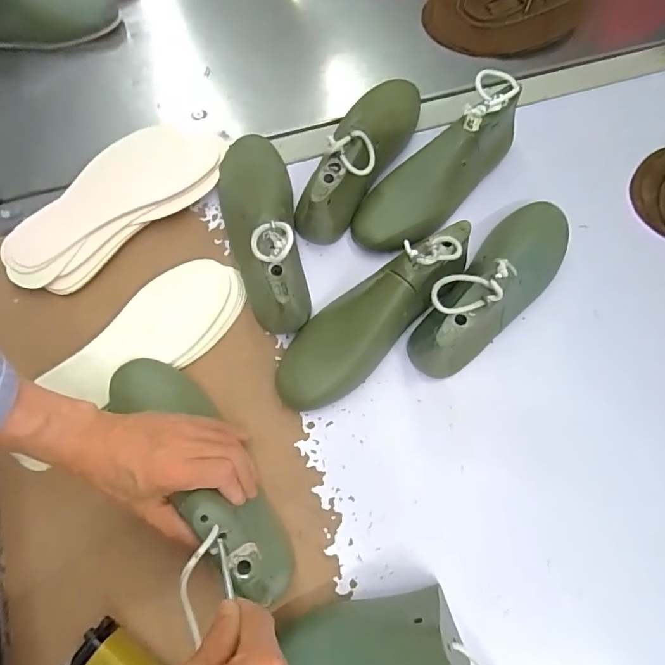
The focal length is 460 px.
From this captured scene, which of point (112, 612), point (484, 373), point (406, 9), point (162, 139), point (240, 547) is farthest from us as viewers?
point (406, 9)

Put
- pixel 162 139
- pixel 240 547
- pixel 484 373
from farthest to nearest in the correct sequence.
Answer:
pixel 162 139, pixel 484 373, pixel 240 547

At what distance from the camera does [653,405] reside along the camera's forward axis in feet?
1.686

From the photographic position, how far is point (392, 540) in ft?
1.391

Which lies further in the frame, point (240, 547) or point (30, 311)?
point (30, 311)

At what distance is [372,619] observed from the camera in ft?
1.201

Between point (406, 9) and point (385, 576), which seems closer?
point (385, 576)

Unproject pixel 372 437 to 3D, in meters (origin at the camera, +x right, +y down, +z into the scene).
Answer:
(0.040, 0.105, 0.455)

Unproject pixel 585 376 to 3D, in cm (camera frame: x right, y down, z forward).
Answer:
(28.2, 4.9, 50.9)

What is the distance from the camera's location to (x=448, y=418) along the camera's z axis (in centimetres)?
46.2

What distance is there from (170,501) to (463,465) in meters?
0.271

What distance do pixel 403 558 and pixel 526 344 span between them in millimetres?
255

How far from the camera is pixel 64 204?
21.05 inches

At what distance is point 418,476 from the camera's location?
44.2 cm

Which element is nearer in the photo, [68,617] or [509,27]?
[68,617]

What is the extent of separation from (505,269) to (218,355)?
0.968 feet

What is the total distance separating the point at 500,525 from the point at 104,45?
2.557 ft

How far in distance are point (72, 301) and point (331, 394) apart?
11.91 inches

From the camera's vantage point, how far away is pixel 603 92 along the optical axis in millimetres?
586

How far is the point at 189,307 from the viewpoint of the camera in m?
0.486

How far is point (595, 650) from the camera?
1.363 ft

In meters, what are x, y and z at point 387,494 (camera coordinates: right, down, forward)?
(0.053, 0.155, 0.437)

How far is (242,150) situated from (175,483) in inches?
14.97
